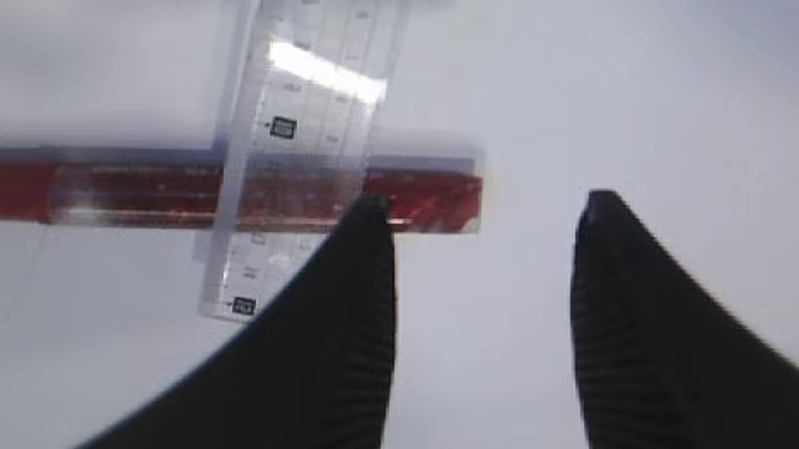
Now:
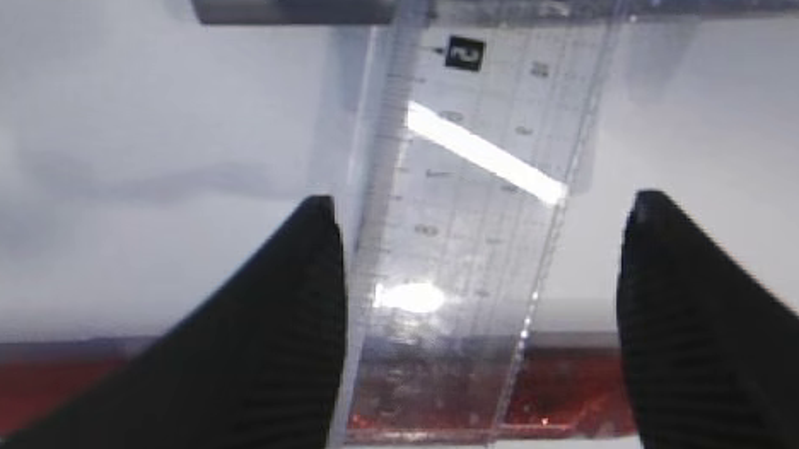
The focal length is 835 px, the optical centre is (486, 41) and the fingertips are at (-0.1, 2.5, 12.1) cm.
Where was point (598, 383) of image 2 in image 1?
[432, 189]
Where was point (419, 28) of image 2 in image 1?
out of view
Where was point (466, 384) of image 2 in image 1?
[332, 186]
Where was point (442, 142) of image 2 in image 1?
out of view
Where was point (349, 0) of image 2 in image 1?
out of view
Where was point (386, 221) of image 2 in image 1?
[272, 37]
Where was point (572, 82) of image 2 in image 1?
out of view
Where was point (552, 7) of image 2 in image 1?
out of view
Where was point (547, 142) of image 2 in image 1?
out of view
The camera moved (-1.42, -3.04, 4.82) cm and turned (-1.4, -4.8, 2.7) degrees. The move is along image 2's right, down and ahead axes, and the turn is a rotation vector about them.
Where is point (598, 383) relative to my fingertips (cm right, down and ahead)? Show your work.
Match in image 1: (432, 189)
Lens distortion: small
Without the rotation = (432, 189) rotated by (1.4, 4.8, -2.7) degrees = (509, 169)
Parallax in y = 169 − 383 = -214 px
Pixels from centre = 169 − 41 = 128 px
Depth = (focal length × move down − pixels from centre × move ahead) / parallax = (835 × (-3.04) − 128 × 4.82) / (-214) = (-2538.4 − 616.96) / (-214) = -3155.36 / (-214) = 14.7 cm
Right of the camera = (x − centre x) × depth / focal length = (598 − 486) × 14.7 / 835 = 2.0 cm
Down from the camera = (y − centre y) × depth / focal length = (383 − 41) × 14.7 / 835 = 6.0 cm
From the fingertips = (right, down, depth) − fingertips = (2.0, 6.0, 14.7) − (-0.1, 2.5, 12.1) = (2.1, 3.5, 2.6) cm
Between the fingers? no
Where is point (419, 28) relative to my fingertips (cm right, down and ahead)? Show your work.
Match in image 1: out of view, so can't triangulate
Depth ≈ 11.2 cm
Right of the camera = (x − centre x) × depth / focal length = (419 − 486) × 11.2 / 835 = -0.9 cm
Down from the camera = (y − centre y) × depth / focal length = (28 − 41) × 11.2 / 835 = -0.2 cm
From the fingertips = (right, down, depth) − fingertips = (-0.9, -0.2, 11.2) − (-0.1, 2.5, 12.1) = (-0.8, -2.7, -0.9) cm
Between the fingers? no
